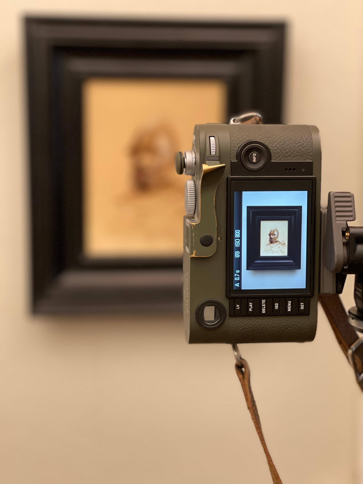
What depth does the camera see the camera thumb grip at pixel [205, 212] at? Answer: About 465 mm from the camera.
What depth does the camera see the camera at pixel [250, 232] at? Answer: About 469 mm from the camera.
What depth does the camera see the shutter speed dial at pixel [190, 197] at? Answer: About 473 mm from the camera.
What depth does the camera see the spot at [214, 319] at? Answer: About 478 mm from the camera.
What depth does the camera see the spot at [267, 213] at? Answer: About 470 mm from the camera.
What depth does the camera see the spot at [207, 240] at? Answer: About 465 mm from the camera.
